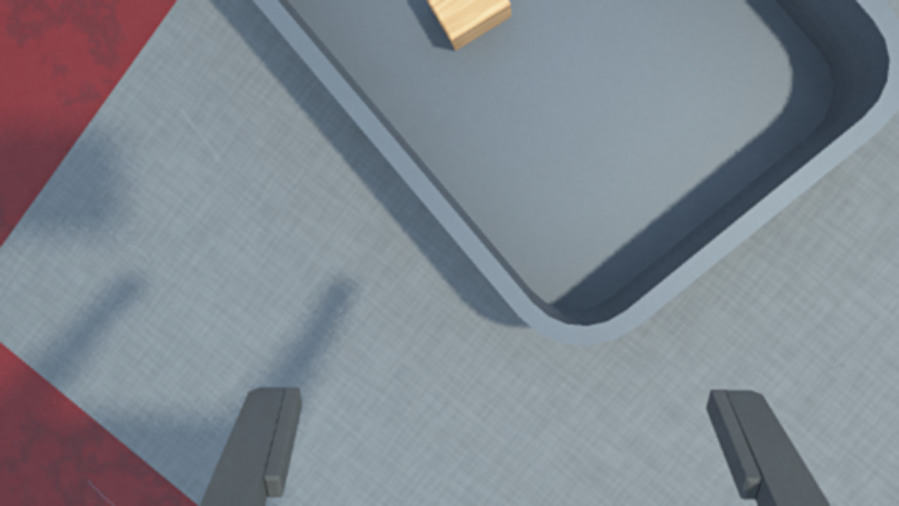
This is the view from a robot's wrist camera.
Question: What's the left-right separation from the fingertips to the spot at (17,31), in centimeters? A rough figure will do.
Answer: left 21

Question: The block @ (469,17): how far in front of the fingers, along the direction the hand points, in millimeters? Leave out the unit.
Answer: 235

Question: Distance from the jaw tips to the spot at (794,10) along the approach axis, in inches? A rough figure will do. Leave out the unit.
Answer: 9

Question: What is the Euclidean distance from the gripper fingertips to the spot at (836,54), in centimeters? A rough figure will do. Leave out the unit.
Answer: 27

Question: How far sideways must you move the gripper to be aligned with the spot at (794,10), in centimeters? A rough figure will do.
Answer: right 13

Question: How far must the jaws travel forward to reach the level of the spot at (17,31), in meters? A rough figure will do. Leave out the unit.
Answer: 0.28

